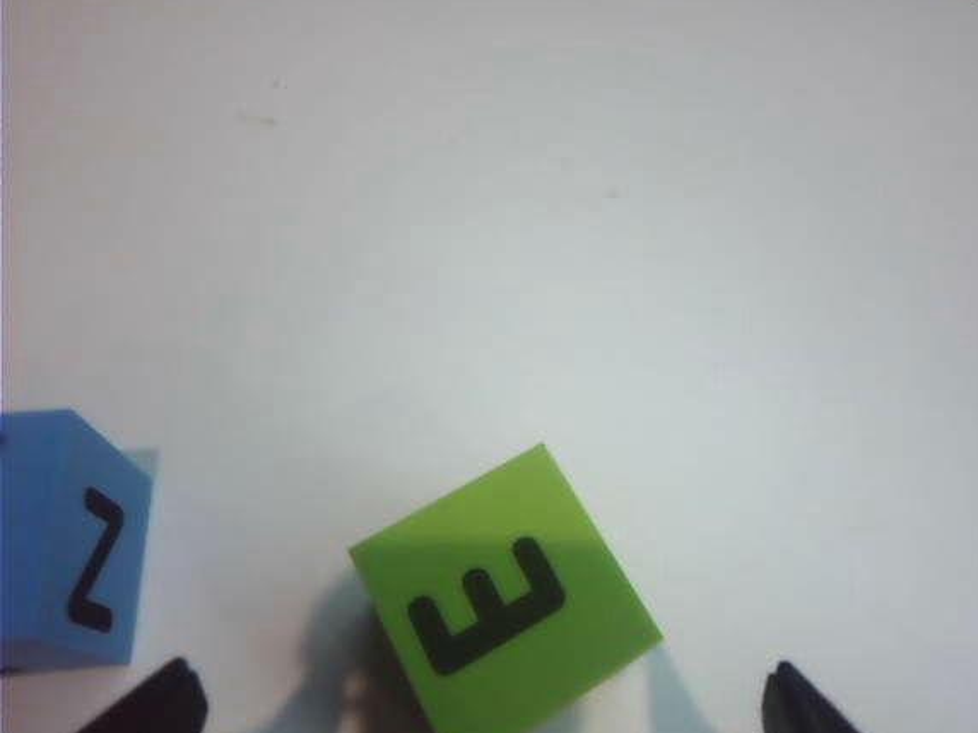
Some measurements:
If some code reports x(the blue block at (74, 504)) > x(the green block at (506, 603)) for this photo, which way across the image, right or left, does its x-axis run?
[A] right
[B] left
[B] left
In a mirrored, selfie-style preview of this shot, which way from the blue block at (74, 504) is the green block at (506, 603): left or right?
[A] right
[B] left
[B] left
